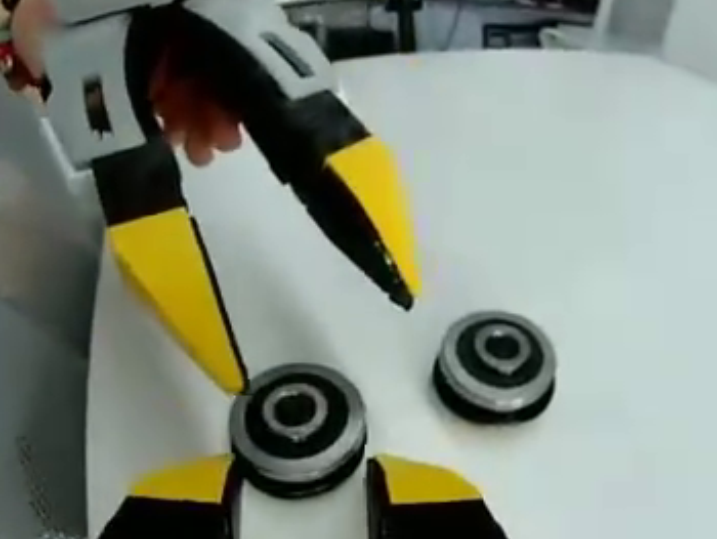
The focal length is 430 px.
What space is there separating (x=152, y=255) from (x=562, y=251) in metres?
0.200

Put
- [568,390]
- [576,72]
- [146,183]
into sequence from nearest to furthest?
[146,183], [568,390], [576,72]

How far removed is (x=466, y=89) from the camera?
0.465 metres

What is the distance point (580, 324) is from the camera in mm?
174

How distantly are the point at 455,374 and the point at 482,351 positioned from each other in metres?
0.012

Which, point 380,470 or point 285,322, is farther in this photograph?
point 285,322

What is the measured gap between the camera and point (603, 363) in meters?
0.156

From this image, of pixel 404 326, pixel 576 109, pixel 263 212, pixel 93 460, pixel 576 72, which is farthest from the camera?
pixel 576 72

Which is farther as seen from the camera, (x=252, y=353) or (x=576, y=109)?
(x=576, y=109)

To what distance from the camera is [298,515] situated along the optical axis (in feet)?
0.379

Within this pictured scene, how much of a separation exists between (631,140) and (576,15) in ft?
6.942

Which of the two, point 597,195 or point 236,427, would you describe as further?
point 597,195

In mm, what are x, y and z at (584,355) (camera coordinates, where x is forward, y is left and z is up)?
(161, -95, -36)

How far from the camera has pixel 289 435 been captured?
11.7cm

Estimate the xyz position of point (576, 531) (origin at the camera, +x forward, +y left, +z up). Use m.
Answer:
(0.105, -0.070, -0.082)

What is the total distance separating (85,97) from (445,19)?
7.328 feet

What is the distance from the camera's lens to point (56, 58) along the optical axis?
10.1 cm

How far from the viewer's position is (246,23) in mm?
125

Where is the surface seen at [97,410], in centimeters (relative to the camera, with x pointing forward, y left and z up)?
(14.0, 9.9, -5.7)

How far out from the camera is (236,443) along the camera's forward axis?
118 mm

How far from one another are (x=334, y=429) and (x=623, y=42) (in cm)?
182.9

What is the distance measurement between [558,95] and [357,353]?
45.4 centimetres

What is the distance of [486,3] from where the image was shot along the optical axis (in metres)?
1.784
